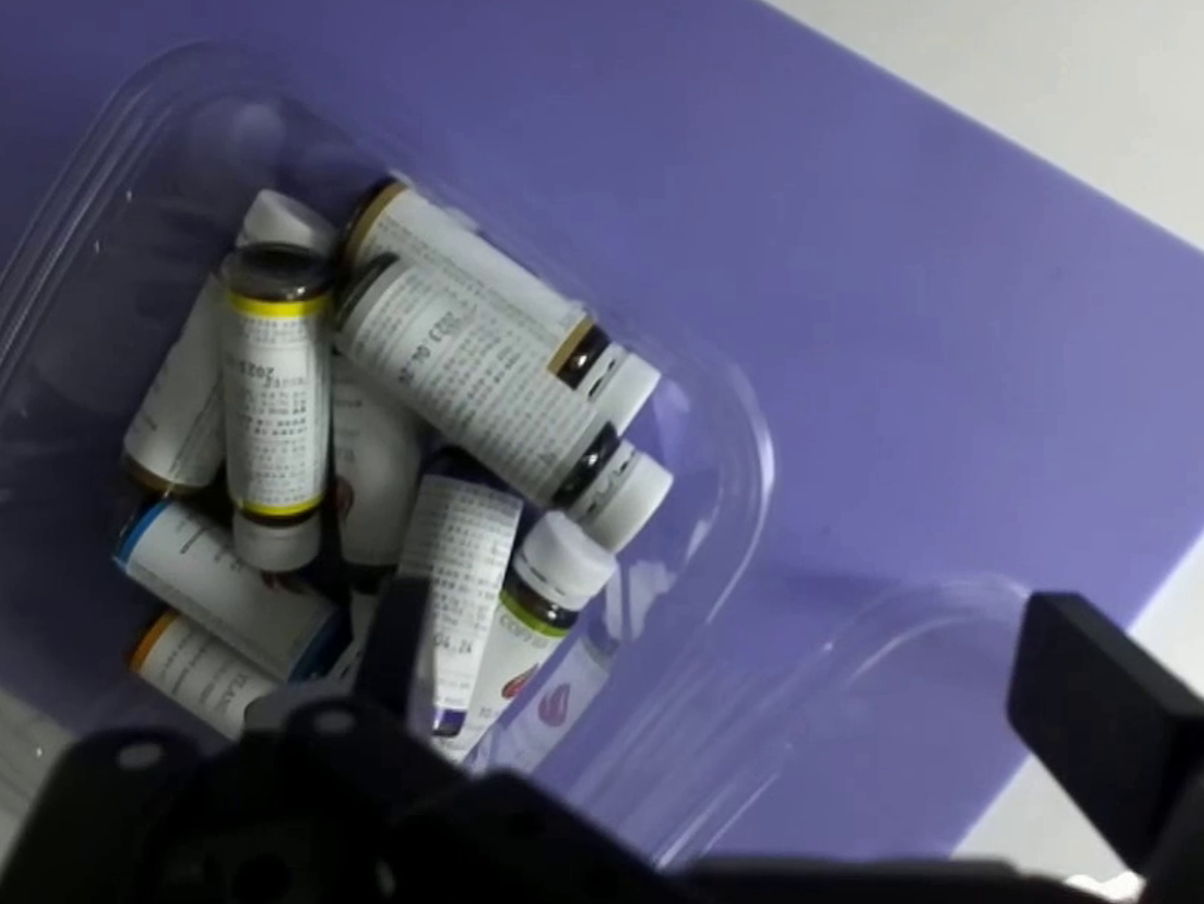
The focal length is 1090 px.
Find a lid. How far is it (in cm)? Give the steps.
Location: (564, 566)
Edge pixels: (526, 534), (598, 593)
Size in pixels = sqrt((598 - 526)^2 + (593 - 534)^2) = 93 px
Physical size: about 2.2 cm
Depth = focal length * physical size / size in pixels = 1090 * 2.2 / 93 = 25.8 cm
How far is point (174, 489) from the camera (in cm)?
27.0
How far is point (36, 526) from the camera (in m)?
0.310
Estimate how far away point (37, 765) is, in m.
0.332
